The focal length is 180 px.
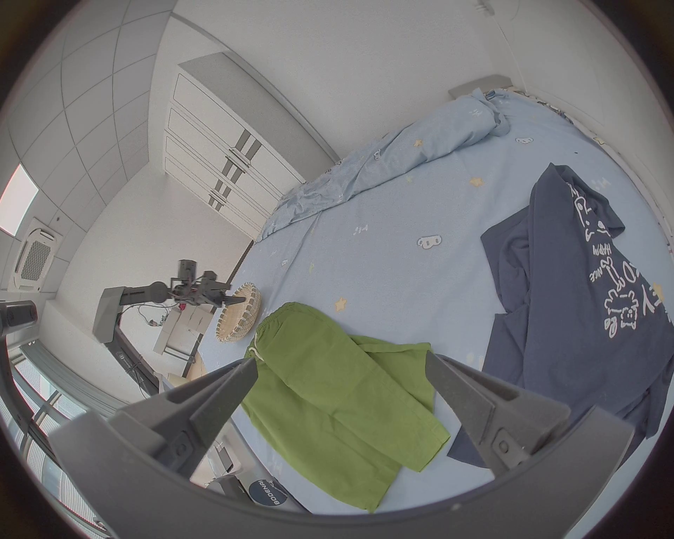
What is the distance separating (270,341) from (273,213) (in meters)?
1.169

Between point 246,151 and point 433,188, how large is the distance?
151.8cm

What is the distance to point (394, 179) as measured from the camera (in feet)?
1.904

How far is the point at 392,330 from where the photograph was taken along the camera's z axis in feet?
0.980

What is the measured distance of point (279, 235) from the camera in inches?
42.65

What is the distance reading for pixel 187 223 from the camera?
2.501 metres

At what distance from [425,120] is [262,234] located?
1234 mm

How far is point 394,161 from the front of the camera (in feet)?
1.859

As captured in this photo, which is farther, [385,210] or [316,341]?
[385,210]

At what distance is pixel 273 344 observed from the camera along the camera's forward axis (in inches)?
16.16

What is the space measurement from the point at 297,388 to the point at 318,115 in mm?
1894

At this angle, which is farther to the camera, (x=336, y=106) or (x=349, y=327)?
(x=336, y=106)

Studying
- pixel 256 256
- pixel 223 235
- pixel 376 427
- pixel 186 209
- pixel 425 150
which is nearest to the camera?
pixel 376 427

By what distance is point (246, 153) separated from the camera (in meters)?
1.277

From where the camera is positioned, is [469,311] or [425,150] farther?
[425,150]

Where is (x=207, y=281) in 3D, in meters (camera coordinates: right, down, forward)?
(-0.343, 0.030, 0.424)

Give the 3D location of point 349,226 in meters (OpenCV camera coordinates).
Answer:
(0.043, -0.142, 0.589)

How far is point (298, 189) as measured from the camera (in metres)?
1.284

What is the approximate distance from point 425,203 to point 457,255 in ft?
0.614

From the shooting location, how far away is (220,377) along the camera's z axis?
0.062m

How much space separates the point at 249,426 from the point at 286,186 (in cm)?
165.3

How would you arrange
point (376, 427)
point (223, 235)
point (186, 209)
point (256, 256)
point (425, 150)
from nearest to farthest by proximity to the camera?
1. point (376, 427)
2. point (425, 150)
3. point (256, 256)
4. point (186, 209)
5. point (223, 235)

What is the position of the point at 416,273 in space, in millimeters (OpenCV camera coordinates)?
(154, 6, 331)
